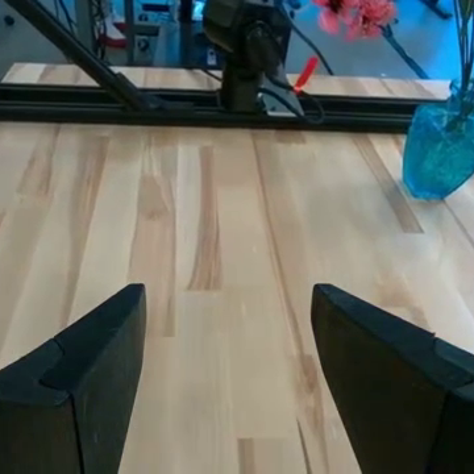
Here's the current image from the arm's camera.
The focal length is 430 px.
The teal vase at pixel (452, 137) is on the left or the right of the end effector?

right

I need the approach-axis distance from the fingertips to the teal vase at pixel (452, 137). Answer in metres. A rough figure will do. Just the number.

0.35

